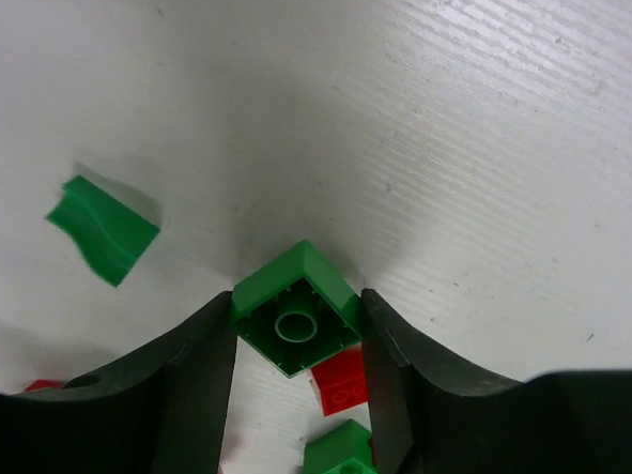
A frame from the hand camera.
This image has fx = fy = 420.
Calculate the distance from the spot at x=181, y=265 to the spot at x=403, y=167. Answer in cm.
8.5

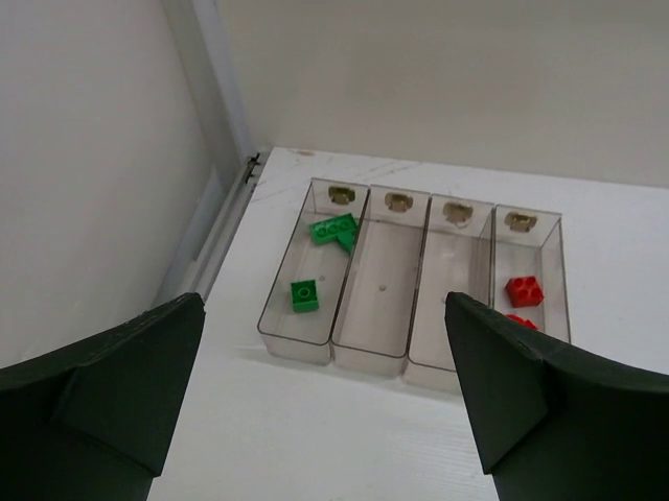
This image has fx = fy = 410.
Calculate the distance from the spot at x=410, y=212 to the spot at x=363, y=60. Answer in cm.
20.8

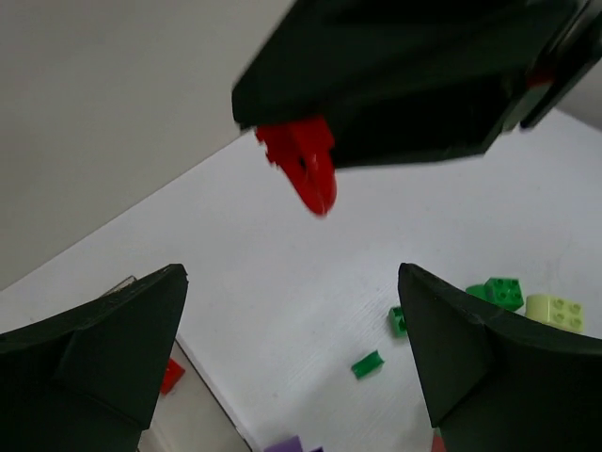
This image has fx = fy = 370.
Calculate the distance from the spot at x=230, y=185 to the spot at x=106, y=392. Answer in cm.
46.9

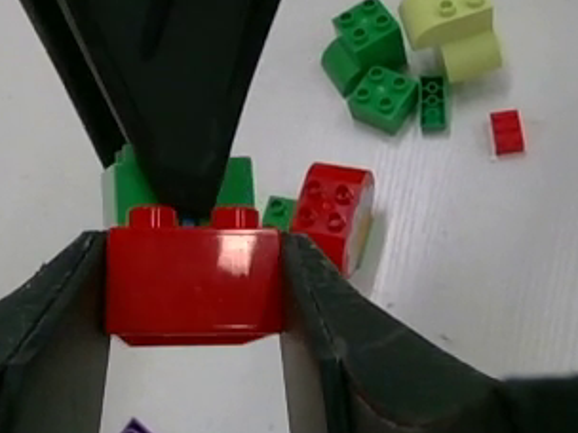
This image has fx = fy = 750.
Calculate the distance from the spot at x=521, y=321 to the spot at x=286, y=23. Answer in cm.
25.4

